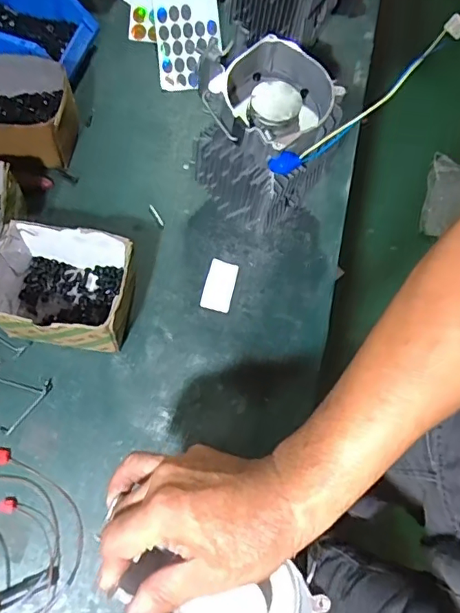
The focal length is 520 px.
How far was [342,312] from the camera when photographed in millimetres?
1515

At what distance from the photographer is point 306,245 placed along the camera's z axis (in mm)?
679

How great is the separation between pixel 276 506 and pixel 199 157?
397 mm

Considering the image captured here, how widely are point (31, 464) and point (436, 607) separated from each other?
0.460 metres

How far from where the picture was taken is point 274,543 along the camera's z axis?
330 mm

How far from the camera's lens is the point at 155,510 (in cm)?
32.8

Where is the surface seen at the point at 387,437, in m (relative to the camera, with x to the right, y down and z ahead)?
(0.092, 0.076, 0.324)

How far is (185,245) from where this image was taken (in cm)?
66.2

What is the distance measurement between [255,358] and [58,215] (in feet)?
1.018

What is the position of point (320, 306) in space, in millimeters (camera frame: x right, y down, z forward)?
(112, -1, 664)

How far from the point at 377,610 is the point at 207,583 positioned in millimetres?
480

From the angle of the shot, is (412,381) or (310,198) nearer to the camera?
(412,381)

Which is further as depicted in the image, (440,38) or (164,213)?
(164,213)

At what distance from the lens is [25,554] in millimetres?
543

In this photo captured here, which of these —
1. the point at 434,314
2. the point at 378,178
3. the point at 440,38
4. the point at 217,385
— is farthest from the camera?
the point at 378,178

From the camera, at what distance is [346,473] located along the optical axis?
0.324m

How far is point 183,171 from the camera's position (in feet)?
2.249

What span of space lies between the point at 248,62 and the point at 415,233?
3.487 ft

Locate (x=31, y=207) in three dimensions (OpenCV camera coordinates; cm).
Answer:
(-25.3, -12.5, 64.2)

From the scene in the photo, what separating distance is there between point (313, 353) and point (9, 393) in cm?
35.5

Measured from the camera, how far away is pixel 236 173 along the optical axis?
55.5 cm

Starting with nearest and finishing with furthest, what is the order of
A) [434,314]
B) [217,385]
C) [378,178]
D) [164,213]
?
[434,314] → [217,385] → [164,213] → [378,178]
